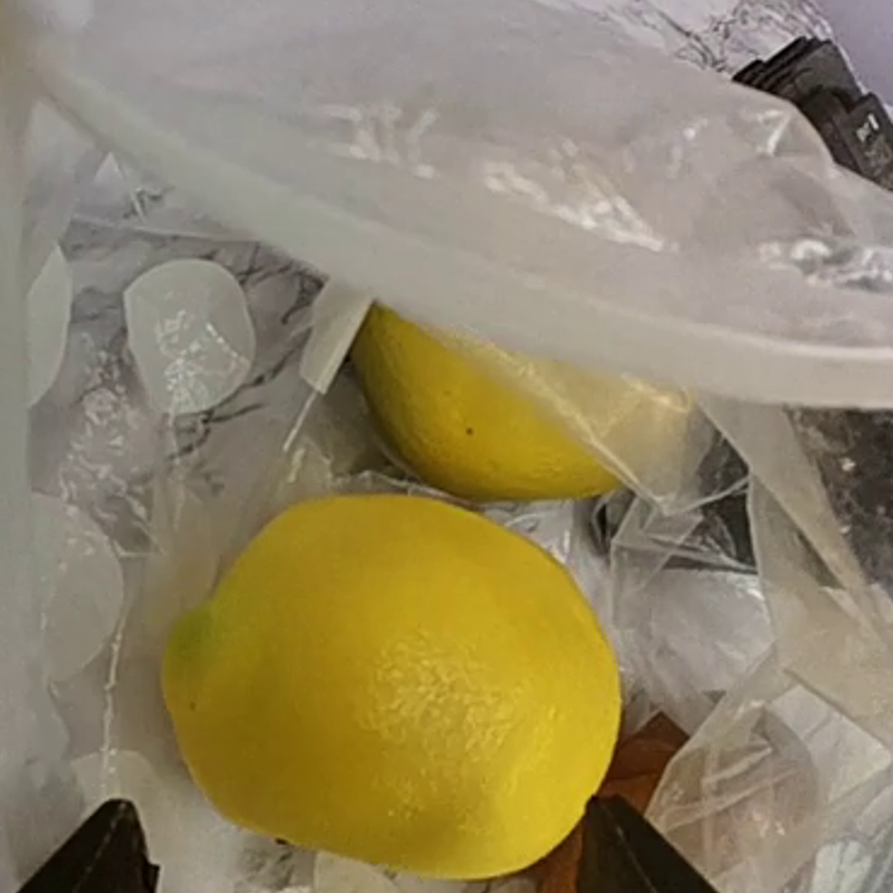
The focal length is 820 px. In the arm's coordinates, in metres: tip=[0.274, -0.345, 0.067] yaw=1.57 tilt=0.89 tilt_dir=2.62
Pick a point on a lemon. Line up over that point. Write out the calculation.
Lemon: pixel (392, 689)
Where the gripper would land: (293, 817)
Offset right in the image ≈ 0.009 m
Offset up in the image ≈ 0.019 m
Image right, in the arm's axes = (cos(yaw), sin(yaw)) = (cos(1.57), sin(1.57)) = (0.001, 1.000)
Image up, in the arm's axes = (-sin(yaw), cos(yaw)) = (-1.000, 0.001)
Move = offset right × image right + offset up × image up = 0.009 × (0.001, 1.000) + 0.019 × (-1.000, 0.001) = (-0.019, 0.009) m
Target = tip + move = (0.274, -0.345) + (-0.019, 0.009) = (0.255, -0.336) m
Distance to move = √((-0.019)² + 0.009²) = 0.021 m
Lined up to begin with (within 0.02 m)? 0.021 ≥ 0.02, so no
